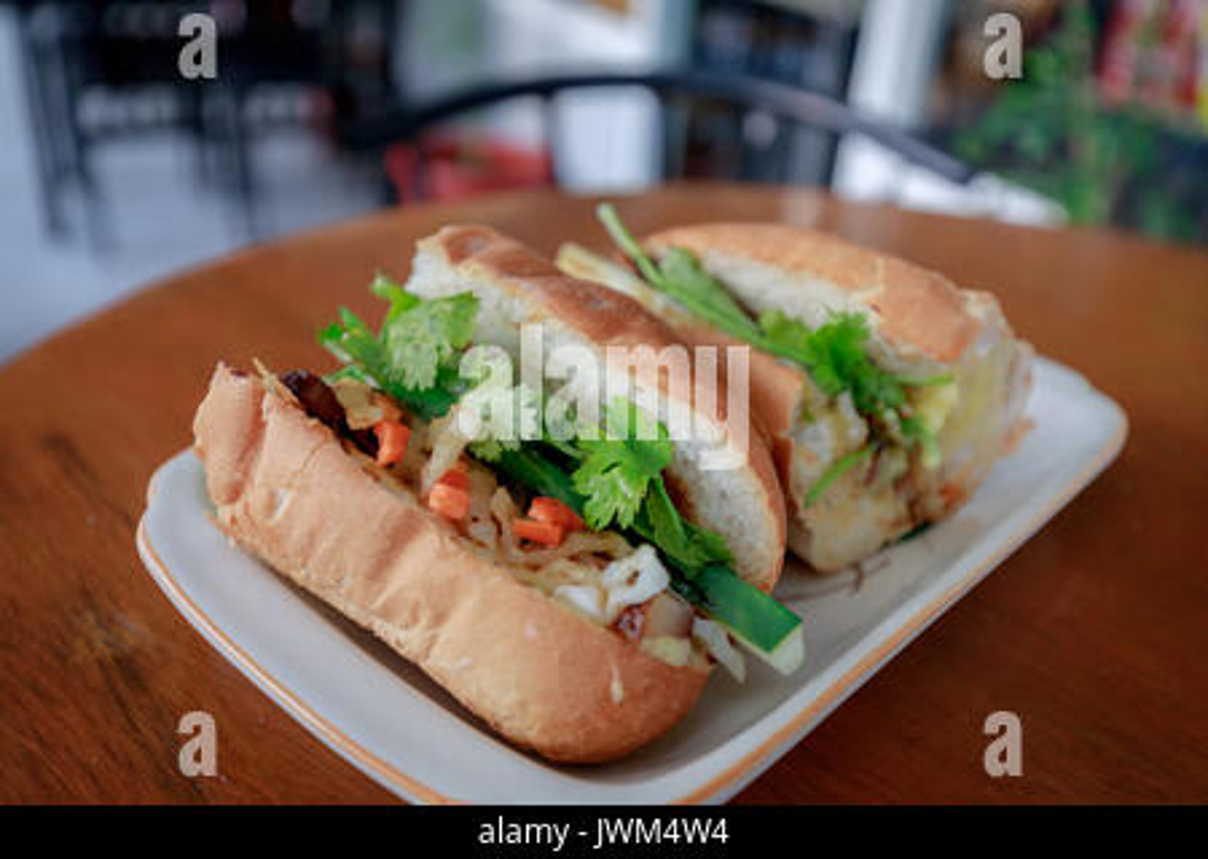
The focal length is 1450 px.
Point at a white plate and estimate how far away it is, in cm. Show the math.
Pixel: (726, 715)
Edges: (259, 683), (1112, 457)
Size in the image = sqrt((1112 - 259)^2 + (683 - 457)^2) = 882 px
Real size ≈ 22.7 cm
Distance from the camera = focal length * real size / size in the image = 1450 * 22.7 / 882 = 37.3 cm
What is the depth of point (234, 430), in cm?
39.7
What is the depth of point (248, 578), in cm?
38.4
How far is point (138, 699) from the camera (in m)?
0.370
